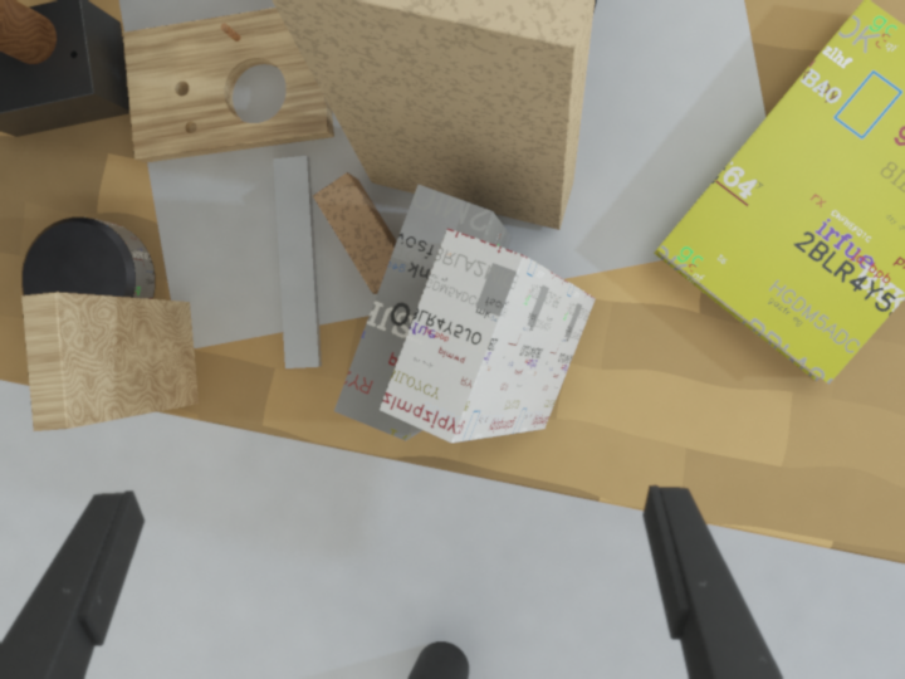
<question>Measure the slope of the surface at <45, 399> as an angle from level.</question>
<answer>0 deg.</answer>
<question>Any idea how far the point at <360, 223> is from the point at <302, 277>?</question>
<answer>0.06 metres.</answer>
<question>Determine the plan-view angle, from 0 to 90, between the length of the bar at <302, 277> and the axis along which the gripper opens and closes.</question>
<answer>87 deg.</answer>
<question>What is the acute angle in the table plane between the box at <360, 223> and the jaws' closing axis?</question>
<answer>58 deg.</answer>
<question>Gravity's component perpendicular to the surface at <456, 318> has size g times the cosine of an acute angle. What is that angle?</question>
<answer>12 deg.</answer>
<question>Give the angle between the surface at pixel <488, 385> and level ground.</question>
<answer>78 deg.</answer>
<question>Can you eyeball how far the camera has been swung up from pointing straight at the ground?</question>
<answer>9 deg.</answer>
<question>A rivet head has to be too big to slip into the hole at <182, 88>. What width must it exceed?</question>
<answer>0.01 metres.</answer>
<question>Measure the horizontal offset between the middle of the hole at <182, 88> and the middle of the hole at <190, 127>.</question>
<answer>0.03 metres.</answer>
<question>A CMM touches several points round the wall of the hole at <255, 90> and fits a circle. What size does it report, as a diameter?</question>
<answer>0.04 metres.</answer>
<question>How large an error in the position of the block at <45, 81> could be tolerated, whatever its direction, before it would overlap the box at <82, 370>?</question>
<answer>0.14 metres.</answer>
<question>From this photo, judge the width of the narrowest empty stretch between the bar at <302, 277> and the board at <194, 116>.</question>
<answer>0.01 metres.</answer>
